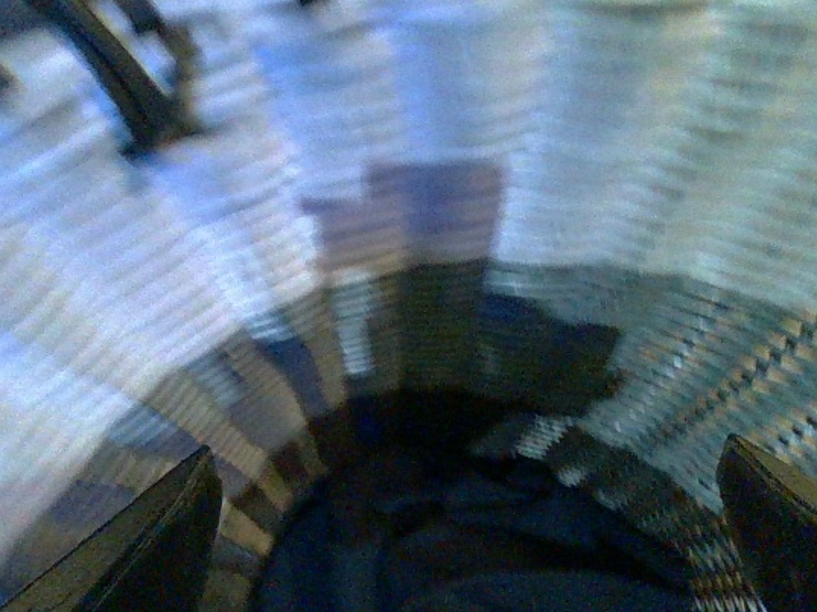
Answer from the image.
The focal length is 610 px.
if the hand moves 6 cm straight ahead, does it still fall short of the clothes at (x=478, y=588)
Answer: Yes.
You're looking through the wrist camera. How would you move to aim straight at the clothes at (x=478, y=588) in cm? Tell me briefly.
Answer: 3.3 cm right and 22.6 cm down, roughly.
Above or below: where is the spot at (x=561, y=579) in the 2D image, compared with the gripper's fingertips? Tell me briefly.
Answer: The spot at (x=561, y=579) appears below the gripper's fingertips in the 2D image.
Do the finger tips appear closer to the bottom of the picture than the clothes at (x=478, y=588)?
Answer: No.
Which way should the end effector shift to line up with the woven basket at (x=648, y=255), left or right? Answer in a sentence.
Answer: I'd say right.
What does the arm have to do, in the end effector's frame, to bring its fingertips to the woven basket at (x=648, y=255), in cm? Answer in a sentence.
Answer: Move 9.5 cm right, 3.5 cm down and 16.1 cm forward.
